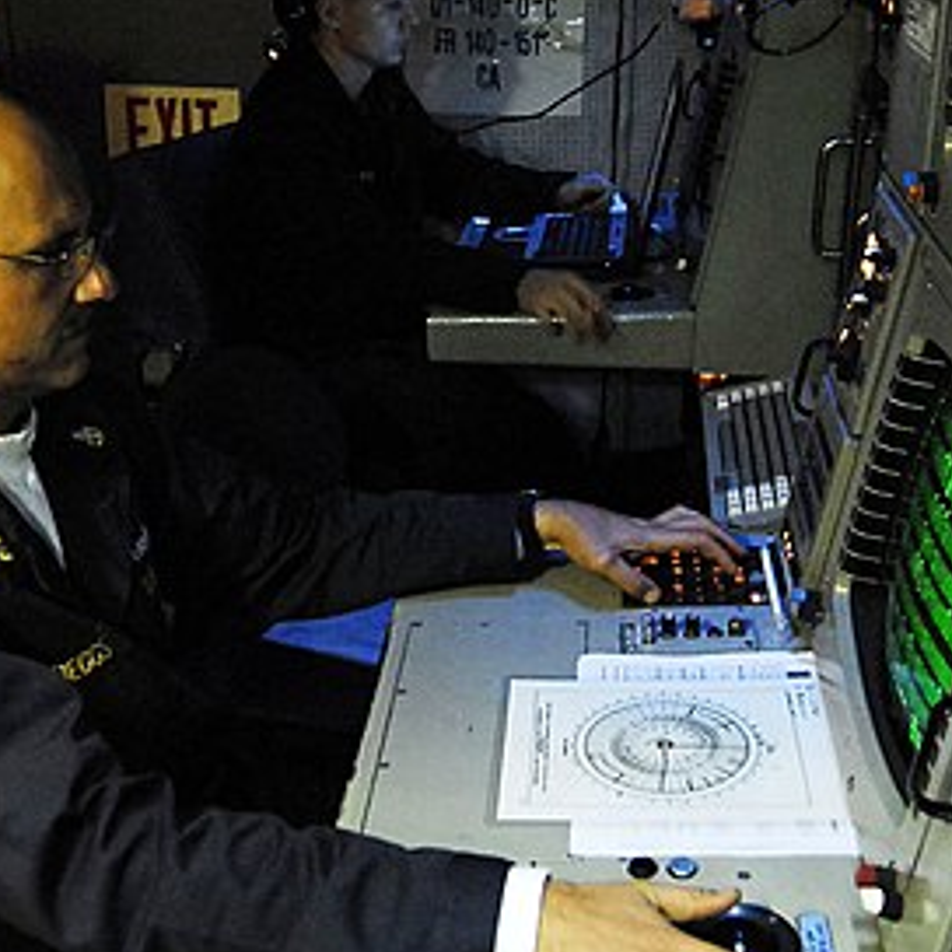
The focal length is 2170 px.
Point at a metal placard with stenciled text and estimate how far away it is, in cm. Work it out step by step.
Pixel: (498, 36)
Edge pixels: (411, 78), (582, 1)
Span in pixels = sqrt((582 - 411)^2 + (78 - 1)^2) = 188 px
Physical span ≈ 29.9 cm
Distance from the camera = focal length * physical span / span in pixels = 2170 * 29.9 / 188 = 345.1 cm
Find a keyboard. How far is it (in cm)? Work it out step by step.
Pixel: (561, 239)
Edge pixels: (460, 236), (635, 239)
Span in pixels = sqrt((635 - 460)^2 + (239 - 236)^2) = 175 px
Physical span ≈ 23.0 cm
Distance from the camera = focal length * physical span / span in pixels = 2170 * 23.0 / 175 = 285.2 cm
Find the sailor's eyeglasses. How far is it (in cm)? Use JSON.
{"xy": [40, 260], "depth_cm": 154.0}
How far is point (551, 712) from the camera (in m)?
1.601
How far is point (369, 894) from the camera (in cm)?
138.7
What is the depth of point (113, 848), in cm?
140.4
